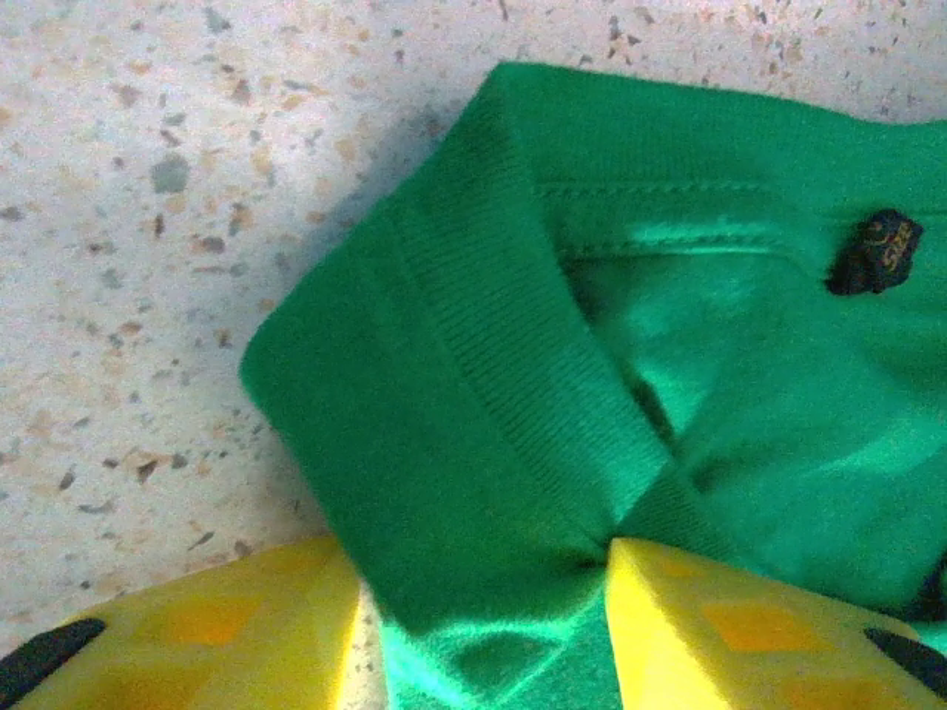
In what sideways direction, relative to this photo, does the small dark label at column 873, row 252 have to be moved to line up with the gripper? Left.
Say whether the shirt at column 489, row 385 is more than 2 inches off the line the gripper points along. No.
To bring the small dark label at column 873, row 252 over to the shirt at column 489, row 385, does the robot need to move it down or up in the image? Down.
